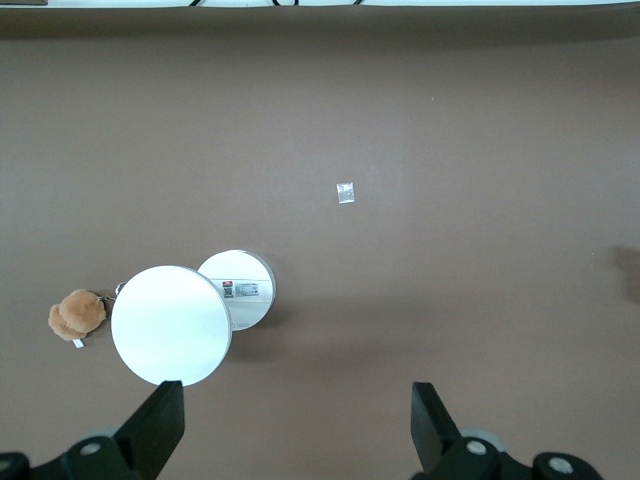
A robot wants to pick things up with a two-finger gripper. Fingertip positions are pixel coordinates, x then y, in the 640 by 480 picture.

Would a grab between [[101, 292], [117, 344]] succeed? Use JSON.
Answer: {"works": false, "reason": "slips"}

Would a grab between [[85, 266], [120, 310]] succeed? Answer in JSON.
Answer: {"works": false, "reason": "slips"}

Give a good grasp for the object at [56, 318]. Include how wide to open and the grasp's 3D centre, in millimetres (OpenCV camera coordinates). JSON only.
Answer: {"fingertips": [[68, 292], [99, 335]], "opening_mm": 80, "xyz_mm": [-366, 106, 588]}

